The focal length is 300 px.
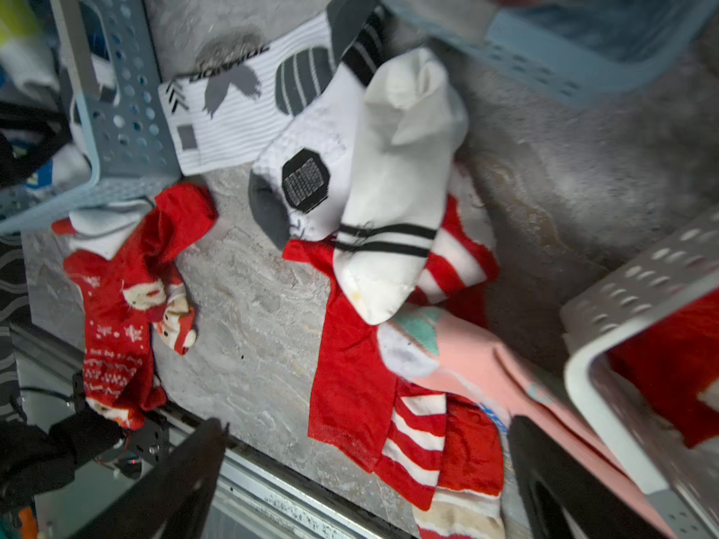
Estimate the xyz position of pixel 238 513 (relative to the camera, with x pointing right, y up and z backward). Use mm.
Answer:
(-146, -278, -379)

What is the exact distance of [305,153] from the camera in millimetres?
251

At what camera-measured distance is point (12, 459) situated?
33.3cm

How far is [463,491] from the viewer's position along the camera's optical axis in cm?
25.0

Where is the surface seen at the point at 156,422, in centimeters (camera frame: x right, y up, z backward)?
(-26.3, -18.6, -40.6)

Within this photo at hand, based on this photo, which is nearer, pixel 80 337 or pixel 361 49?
pixel 361 49

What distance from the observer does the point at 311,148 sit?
9.74 inches

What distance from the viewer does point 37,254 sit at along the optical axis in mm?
482

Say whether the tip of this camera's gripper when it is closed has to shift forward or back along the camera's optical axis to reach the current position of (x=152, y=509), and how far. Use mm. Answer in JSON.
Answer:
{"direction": "back", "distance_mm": 28}

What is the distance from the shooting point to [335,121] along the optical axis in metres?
0.227

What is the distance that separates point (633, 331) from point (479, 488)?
18.9cm

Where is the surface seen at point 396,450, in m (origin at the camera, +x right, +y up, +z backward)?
(0.033, -0.148, -0.266)

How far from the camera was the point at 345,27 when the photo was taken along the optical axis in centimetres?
20.9

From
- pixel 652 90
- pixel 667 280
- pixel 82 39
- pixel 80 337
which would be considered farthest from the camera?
pixel 80 337

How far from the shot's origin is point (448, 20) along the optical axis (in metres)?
0.131

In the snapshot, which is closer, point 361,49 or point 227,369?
point 361,49

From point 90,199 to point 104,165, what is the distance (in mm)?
94

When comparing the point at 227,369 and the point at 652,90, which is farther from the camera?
the point at 227,369

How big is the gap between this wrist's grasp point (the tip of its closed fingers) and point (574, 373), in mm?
100

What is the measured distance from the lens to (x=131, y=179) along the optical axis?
28.0cm

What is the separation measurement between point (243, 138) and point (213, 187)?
0.059 m

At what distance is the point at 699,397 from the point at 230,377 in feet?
1.282

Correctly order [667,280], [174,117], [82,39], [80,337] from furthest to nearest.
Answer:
[80,337]
[174,117]
[82,39]
[667,280]

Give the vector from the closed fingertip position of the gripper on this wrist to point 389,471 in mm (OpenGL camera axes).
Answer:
(23, -116, -171)

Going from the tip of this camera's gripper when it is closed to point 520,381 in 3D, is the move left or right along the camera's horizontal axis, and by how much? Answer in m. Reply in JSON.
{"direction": "right", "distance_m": 0.070}

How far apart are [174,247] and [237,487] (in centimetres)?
27.8

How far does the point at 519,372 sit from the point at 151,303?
0.360 metres
